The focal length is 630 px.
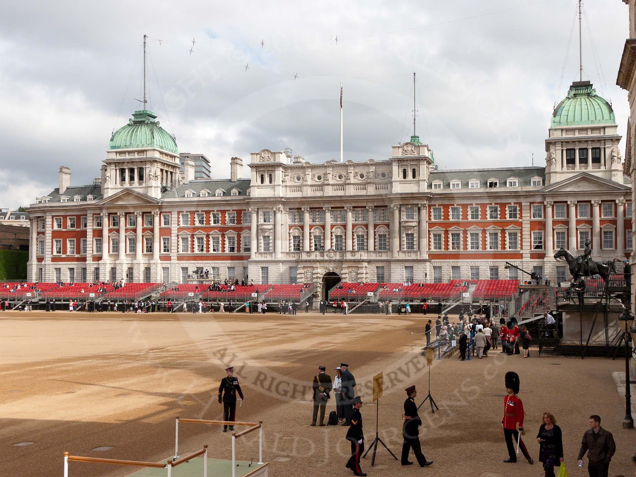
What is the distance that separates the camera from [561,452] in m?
11.7

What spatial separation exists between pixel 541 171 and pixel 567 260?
3850 centimetres

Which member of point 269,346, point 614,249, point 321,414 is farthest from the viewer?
point 614,249

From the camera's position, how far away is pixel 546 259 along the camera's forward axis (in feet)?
220

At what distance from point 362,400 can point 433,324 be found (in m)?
27.8

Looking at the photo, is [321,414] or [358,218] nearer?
[321,414]

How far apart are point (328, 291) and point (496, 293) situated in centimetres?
2165

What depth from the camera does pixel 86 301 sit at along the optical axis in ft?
244

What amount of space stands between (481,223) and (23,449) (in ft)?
202

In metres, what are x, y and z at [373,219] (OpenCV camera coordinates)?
(6.48, -2.19, 73.04)

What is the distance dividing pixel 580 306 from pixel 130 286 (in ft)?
189

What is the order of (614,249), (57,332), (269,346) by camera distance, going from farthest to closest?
(614,249) → (57,332) → (269,346)

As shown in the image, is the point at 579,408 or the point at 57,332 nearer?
the point at 579,408

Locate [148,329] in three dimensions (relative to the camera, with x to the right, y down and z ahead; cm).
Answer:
(-1207, 647, 4495)

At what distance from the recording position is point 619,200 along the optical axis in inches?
2545

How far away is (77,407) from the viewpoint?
1841cm

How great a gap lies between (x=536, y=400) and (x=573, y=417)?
221 centimetres

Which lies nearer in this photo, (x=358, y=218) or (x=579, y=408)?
(x=579, y=408)

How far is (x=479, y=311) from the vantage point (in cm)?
5419

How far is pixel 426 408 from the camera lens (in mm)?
19052

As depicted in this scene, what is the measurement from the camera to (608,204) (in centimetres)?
6529

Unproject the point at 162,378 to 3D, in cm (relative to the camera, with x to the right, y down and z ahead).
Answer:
(-571, 514, 2316)

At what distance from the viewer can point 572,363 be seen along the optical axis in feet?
92.6
